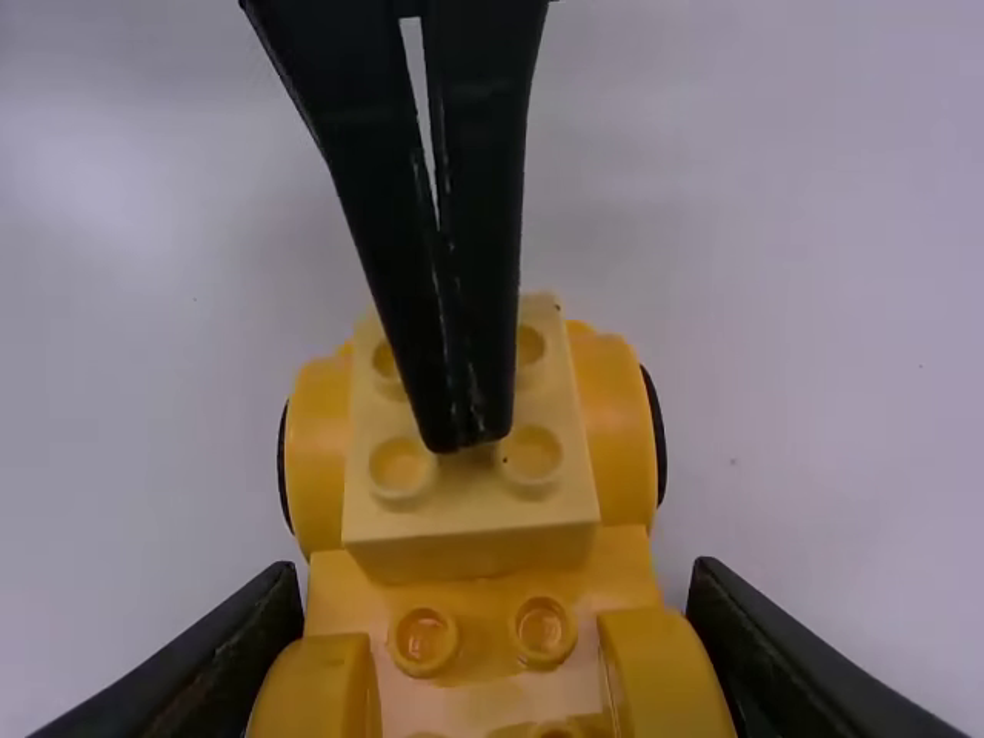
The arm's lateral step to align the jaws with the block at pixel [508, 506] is 0.1 cm to the right.
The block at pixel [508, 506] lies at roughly 7.7 cm from the camera.
